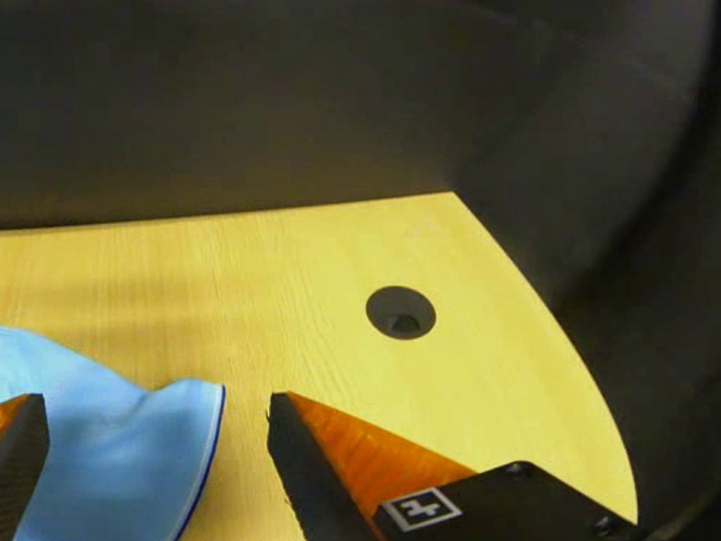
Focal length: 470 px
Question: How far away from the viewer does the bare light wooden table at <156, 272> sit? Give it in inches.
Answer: 13.2 inches.

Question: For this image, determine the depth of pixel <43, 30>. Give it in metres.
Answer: 0.171 metres.

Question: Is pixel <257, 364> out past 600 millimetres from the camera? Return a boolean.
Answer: False

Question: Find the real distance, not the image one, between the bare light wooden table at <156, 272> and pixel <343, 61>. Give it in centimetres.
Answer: 23.5 centimetres.

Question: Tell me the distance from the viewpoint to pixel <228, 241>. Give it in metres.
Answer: 0.380 metres.

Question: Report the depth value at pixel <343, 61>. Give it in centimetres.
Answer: 29.4 centimetres.

